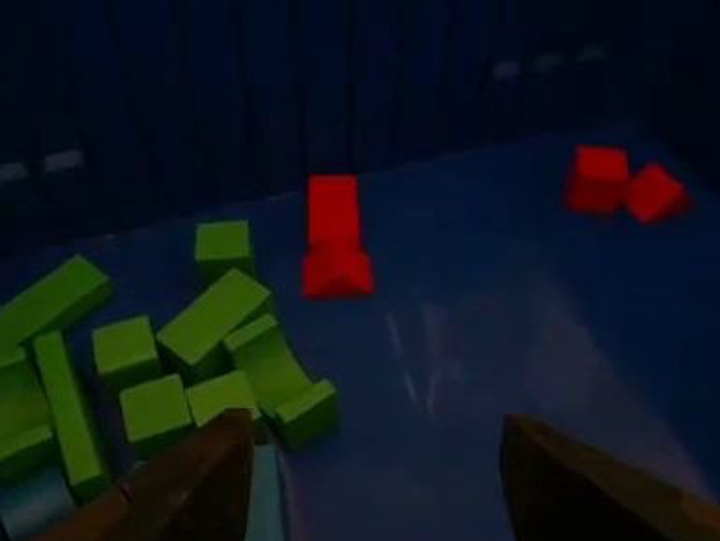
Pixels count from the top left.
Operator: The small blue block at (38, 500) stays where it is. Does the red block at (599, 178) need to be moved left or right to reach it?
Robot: left
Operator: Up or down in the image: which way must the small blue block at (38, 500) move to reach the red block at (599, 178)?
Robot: up
